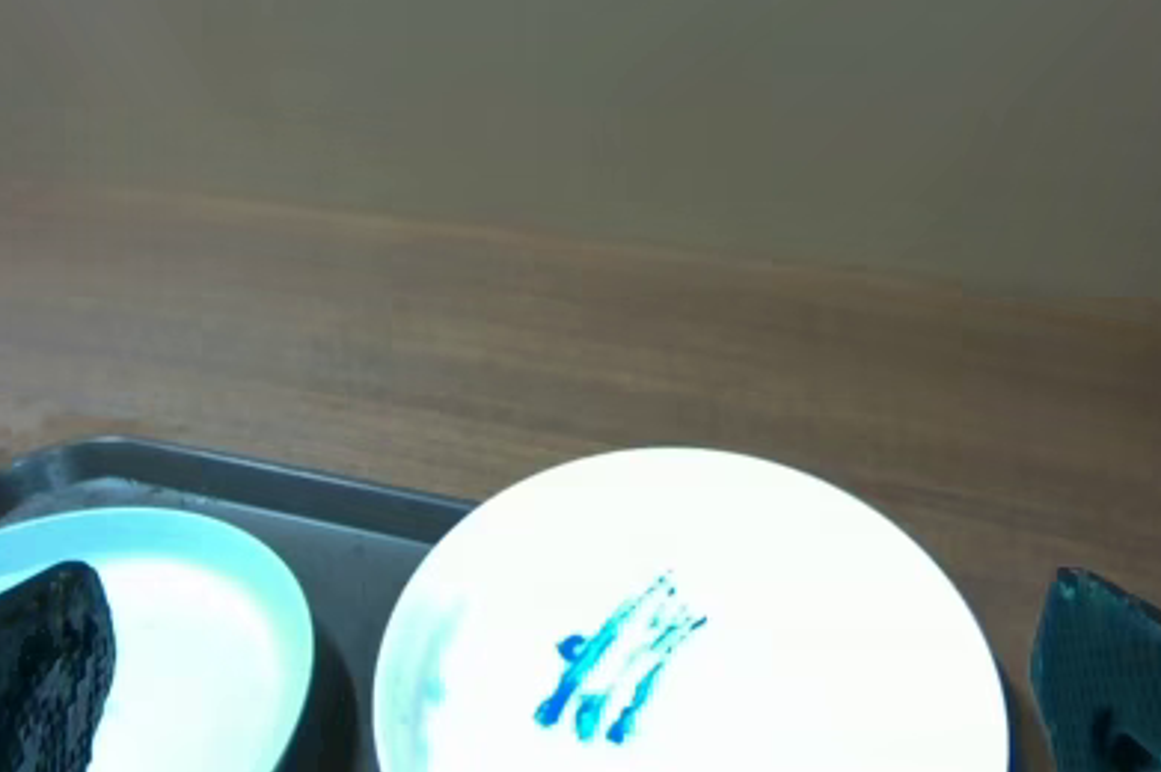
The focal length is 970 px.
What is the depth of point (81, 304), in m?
0.593
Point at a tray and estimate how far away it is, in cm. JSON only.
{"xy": [354, 530], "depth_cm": 39.1}
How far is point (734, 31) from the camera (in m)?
0.582
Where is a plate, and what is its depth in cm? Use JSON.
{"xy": [678, 630], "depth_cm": 31.9}
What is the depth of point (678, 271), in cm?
61.8
